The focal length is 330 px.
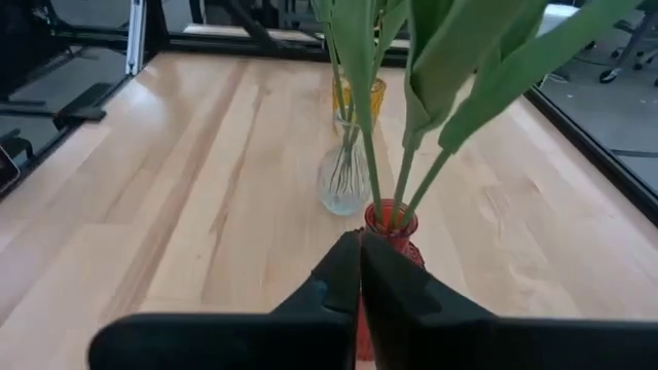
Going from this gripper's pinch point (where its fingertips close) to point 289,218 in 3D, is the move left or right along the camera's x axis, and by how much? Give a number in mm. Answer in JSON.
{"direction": "left", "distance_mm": 55}

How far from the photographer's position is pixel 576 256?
0.339 meters

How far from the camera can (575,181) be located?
0.437 meters

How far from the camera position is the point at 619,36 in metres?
3.368

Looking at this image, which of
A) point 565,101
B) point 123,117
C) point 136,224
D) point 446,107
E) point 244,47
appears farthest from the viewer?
point 565,101

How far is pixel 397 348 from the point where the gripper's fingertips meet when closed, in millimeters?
44

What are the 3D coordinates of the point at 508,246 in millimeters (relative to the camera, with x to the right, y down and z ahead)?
(185, 62, 344)

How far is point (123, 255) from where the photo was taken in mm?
304

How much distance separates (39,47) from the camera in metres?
0.664

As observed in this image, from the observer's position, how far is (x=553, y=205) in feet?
1.305

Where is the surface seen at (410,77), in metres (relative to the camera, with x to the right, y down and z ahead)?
(0.025, -0.034, 0.102)

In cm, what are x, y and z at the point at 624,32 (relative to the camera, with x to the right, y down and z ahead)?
(293.7, -154.3, 330.0)

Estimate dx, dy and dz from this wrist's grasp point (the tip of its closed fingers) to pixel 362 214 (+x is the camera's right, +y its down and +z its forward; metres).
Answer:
(0.024, 0.012, 0.252)

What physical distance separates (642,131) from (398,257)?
320.0cm

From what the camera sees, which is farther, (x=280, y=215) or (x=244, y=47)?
(x=244, y=47)

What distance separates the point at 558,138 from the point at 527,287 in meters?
0.324

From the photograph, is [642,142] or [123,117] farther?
[642,142]

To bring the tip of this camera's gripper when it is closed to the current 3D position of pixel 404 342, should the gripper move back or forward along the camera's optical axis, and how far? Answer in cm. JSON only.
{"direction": "back", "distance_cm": 4.5}

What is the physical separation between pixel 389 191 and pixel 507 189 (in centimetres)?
15.3

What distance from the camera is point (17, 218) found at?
1.071ft

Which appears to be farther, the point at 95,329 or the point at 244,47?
the point at 244,47

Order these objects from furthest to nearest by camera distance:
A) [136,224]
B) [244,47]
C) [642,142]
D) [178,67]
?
[642,142] > [244,47] > [178,67] > [136,224]

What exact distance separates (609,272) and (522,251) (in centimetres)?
8.2

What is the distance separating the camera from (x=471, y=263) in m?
0.324

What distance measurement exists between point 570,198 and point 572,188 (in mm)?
25

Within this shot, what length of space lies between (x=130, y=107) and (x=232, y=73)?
0.617 feet

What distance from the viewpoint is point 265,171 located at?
16.07 inches
